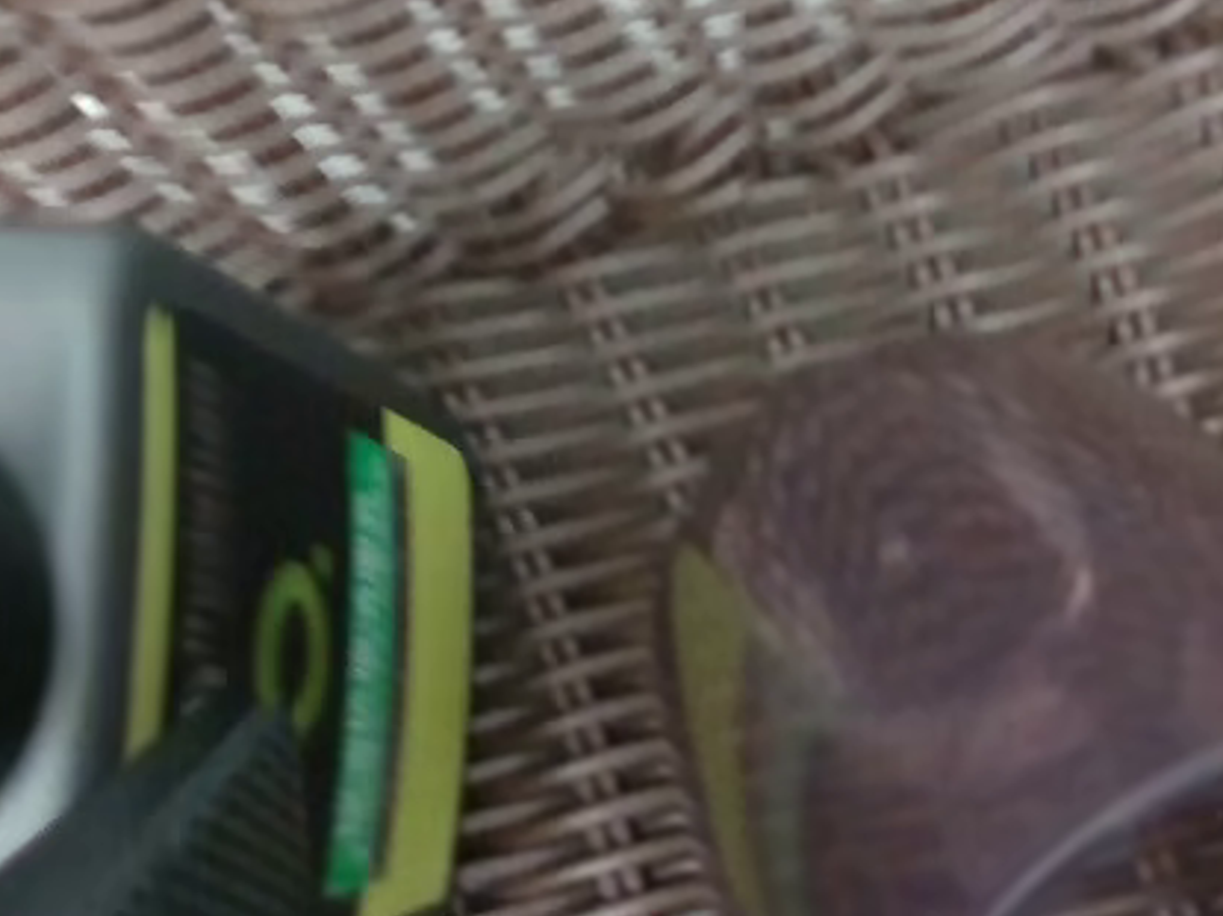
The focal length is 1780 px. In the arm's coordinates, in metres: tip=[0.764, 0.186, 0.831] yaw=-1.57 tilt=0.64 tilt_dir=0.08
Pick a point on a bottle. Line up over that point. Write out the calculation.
Bottle: at (113, 496)
Going straight down, the gripper lands at: (834, 743)
Error right in the image ≈ -0.049 m
Error up in the image ≈ 0.018 m
Image right, in the arm's axes = (cos(yaw), sin(yaw)) = (cos(-1.57), sin(-1.57)) = (0.001, -1.000)
Image up, in the arm's axes = (-sin(yaw), cos(yaw)) = (1.000, 0.001)
Move = error right · image right + error up · image up = -0.049 · (0.001, -1.000) + 0.018 · (1.000, 0.001) = (0.018, 0.049) m
Target = tip + move = (0.764, 0.186) + (0.018, 0.049) = (0.782, 0.235) m
Distance to move = √(0.018² + 0.049²) = 0.052 m
Lined up to begin with (within 0.02 m)? 0.052 ≥ 0.02, so no
